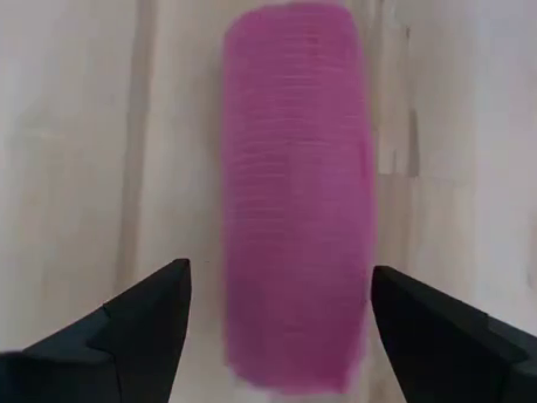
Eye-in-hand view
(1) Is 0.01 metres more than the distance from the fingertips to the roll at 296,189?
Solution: no
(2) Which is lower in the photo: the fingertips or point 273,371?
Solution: point 273,371
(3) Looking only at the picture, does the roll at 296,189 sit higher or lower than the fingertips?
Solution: higher
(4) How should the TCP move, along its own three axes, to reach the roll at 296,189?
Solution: 0.003 metres to the right, 0.025 metres up, 0.006 metres forward
